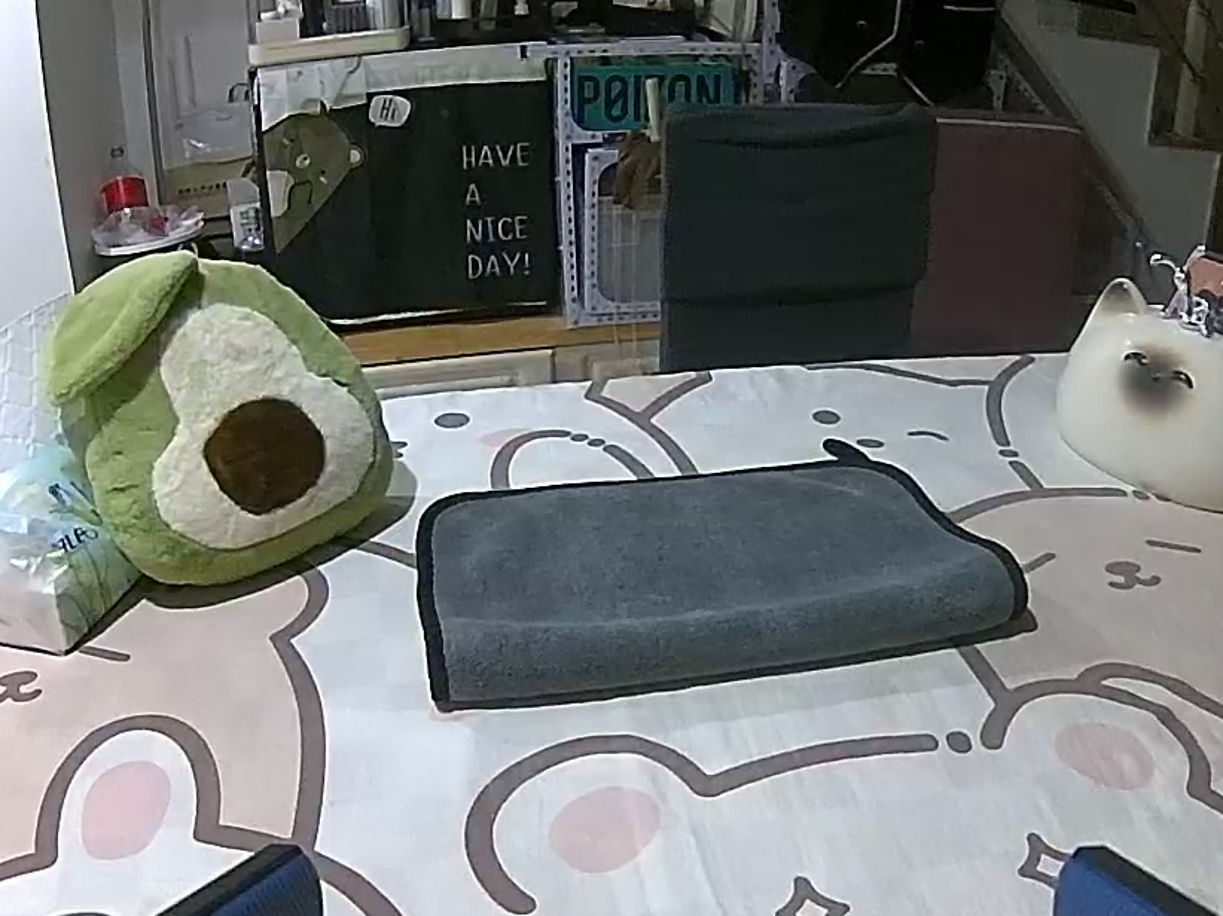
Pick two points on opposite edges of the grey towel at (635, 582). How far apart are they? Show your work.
Real size ~ 30.7 cm
Opposite edges: (418, 612), (979, 535)
Apparent size = sqrt((979 - 418)**2 + (612 - 535)**2) = 566 px
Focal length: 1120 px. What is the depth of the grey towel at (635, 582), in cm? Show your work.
Depth = focal length * real size / apparent size = 1120 * 30.7 / 566 = 60.7 cm
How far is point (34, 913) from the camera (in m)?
0.387
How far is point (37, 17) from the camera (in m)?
1.661
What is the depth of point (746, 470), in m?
0.709
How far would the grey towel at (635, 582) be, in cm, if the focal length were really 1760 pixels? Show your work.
Depth = focal length * real size / apparent size = 1760 * 30.7 / 566 = 95.5 cm
